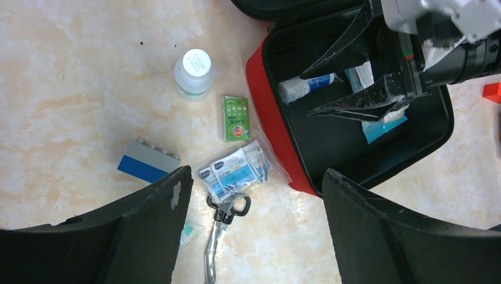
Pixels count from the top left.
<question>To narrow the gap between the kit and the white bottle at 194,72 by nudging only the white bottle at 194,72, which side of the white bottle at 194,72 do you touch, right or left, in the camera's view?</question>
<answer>Left.</answer>
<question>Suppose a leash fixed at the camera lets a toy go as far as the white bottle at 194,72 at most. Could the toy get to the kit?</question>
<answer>No.</answer>
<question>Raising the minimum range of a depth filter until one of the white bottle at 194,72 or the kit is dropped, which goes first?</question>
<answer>The white bottle.</answer>
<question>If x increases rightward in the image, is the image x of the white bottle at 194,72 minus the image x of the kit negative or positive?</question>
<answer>Negative.</answer>
